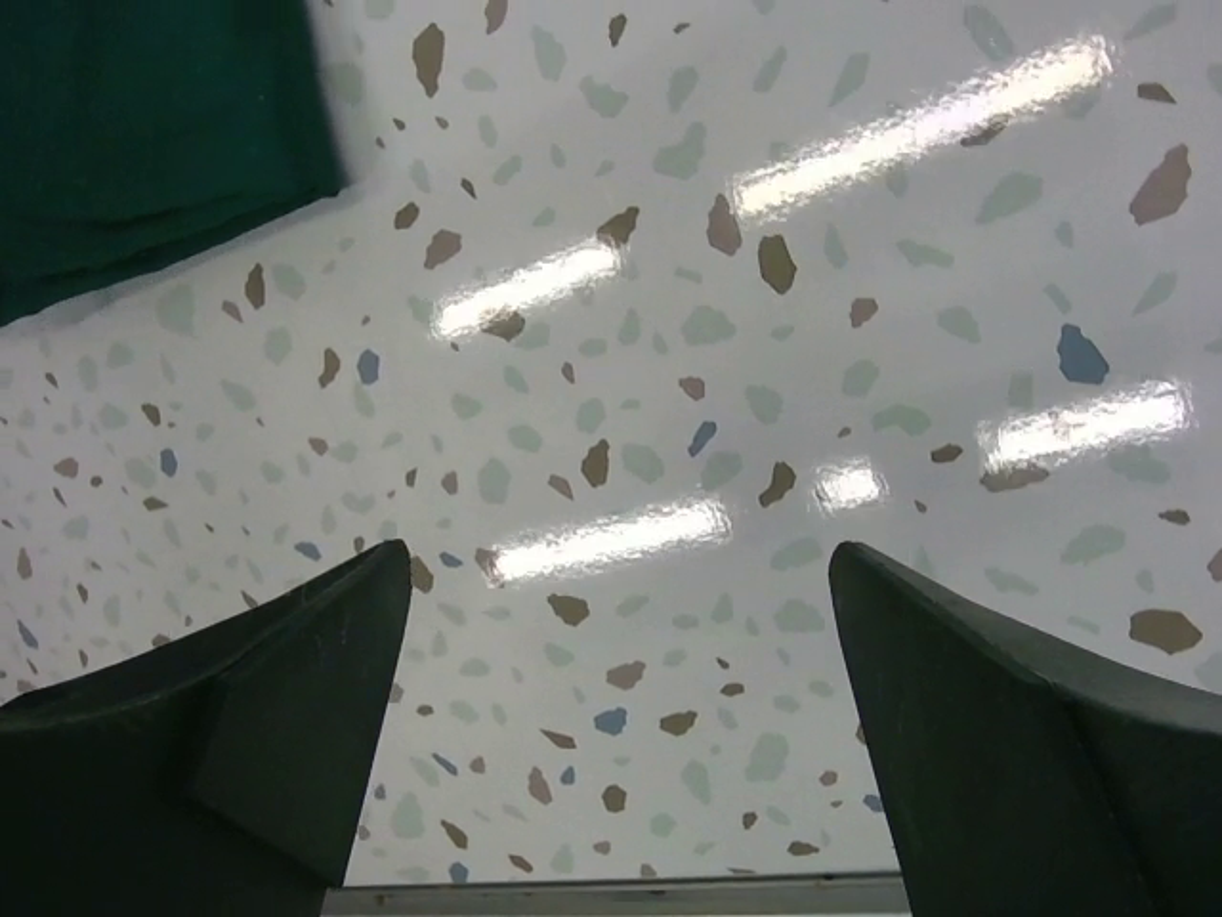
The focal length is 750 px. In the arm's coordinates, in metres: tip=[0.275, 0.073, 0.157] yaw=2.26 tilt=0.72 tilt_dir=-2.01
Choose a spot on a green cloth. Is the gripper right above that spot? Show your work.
Green cloth: pixel (163, 123)
Where the gripper would land: (759, 435)
Offset right in the image ~ -0.249 m
Offset up in the image ~ 0.121 m
Image right, in the arm's axes = (cos(yaw), sin(yaw)) = (cos(2.26), sin(2.26)) = (-0.636, 0.772)
Image up, in the arm's axes = (-sin(yaw), cos(yaw)) = (-0.772, -0.636)
Move = offset right * image right + offset up * image up = -0.249 * (-0.636, 0.772) + 0.121 * (-0.772, -0.636) = (0.065, -0.269) m
Target = tip + move = (0.275, 0.073) + (0.065, -0.269) = (0.340, -0.196) m
Length of the move = sqrt(0.065**2 + (-0.269)**2) = 0.277 m
Lined up (within 0.02 m)? 0.277 >= 0.02, so no
